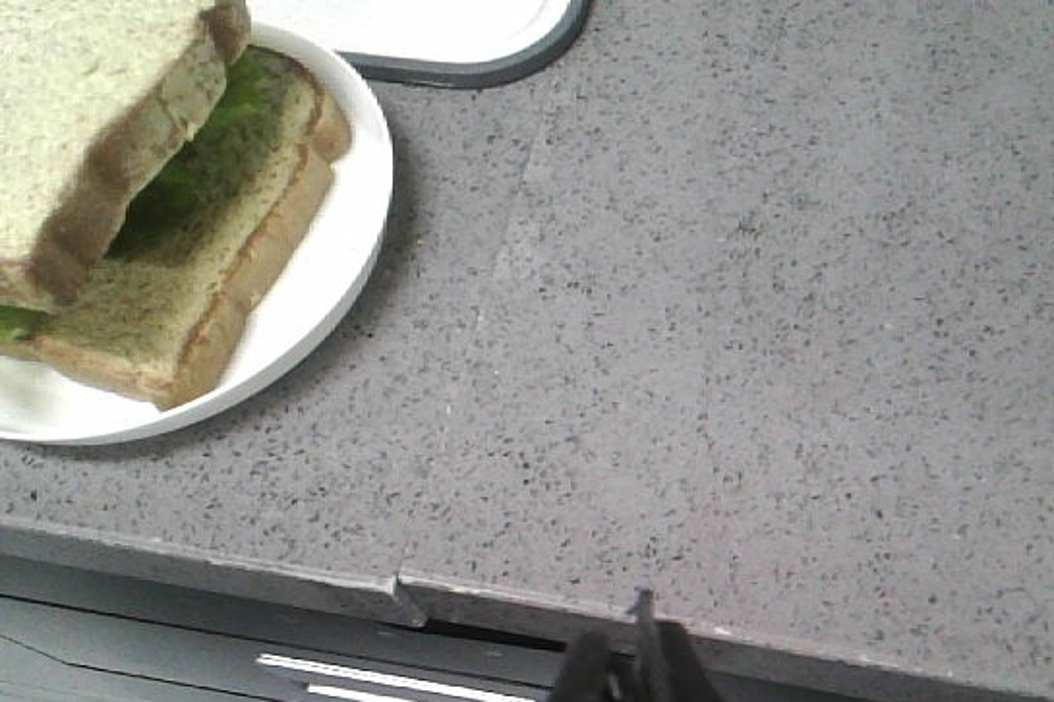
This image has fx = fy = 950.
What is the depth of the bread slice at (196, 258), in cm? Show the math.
Physical size ≈ 12.6 cm
Edge pixels: (92, 383), (329, 100)
Apparent size = √((329 − 92)² + (383 − 100)²) = 369 px
Depth = focal length × physical size ÷ apparent size = 950 × 12.6 ÷ 369 = 32.4 cm
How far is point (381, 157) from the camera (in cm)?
33.0
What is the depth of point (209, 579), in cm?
30.4
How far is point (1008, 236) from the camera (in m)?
0.322
